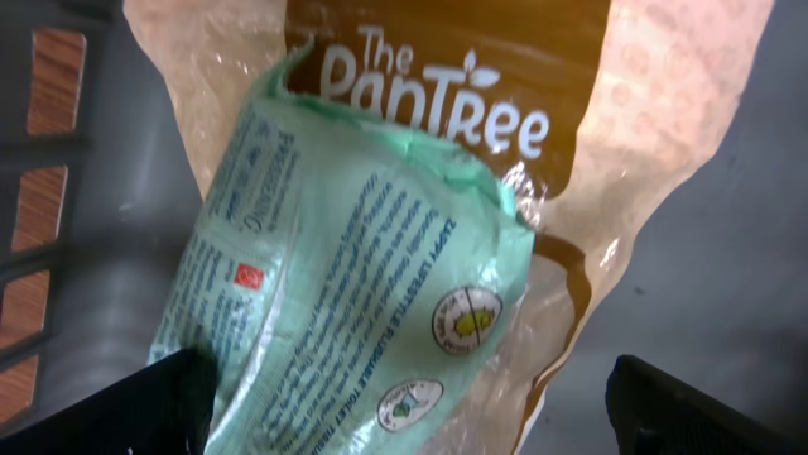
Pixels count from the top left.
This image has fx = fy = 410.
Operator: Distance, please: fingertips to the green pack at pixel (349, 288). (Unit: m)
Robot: approx 0.030m
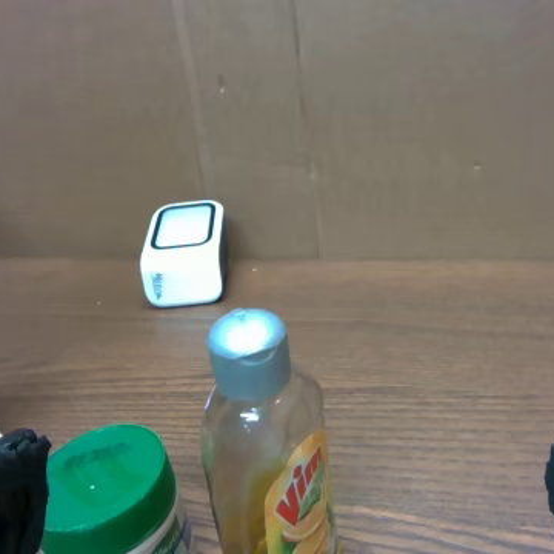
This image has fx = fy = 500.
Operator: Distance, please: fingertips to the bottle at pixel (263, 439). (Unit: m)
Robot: approx 0.102m
